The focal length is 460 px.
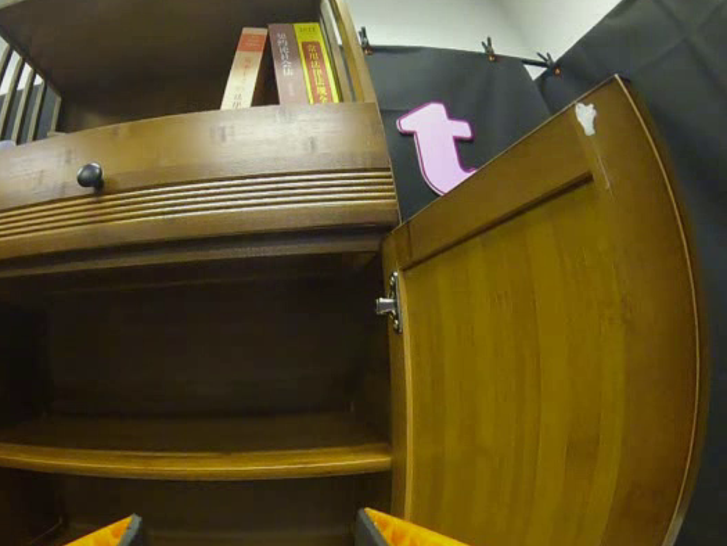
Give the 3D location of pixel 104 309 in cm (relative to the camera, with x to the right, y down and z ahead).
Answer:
(-45.6, 7.0, 68.8)

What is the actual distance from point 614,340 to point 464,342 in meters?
0.131

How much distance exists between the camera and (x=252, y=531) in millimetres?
653

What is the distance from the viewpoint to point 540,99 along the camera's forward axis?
45.44 inches

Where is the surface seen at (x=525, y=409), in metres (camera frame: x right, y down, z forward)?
(0.088, 0.075, 0.210)

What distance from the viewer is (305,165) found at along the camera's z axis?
0.403 metres

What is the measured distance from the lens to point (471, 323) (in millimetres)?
272

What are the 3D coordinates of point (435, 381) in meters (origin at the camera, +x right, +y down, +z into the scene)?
(0.056, 0.089, 0.320)

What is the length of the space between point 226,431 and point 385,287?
30.3cm

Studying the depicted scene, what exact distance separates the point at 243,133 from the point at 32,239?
9.45 inches

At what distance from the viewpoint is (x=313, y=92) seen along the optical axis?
60.0 cm

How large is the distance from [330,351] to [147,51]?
0.751m

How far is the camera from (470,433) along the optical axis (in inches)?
10.36

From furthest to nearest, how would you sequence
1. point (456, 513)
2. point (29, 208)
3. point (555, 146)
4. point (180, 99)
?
point (180, 99), point (29, 208), point (456, 513), point (555, 146)

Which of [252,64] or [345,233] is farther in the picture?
[252,64]

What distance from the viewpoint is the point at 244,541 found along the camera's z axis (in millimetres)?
633

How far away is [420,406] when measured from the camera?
0.344 meters

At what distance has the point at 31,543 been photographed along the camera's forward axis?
428 mm

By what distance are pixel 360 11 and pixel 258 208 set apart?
76.83 inches

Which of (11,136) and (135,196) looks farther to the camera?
(11,136)

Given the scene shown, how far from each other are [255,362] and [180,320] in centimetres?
15.4

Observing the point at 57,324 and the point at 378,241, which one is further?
the point at 57,324

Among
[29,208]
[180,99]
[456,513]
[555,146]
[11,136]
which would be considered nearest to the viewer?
[555,146]
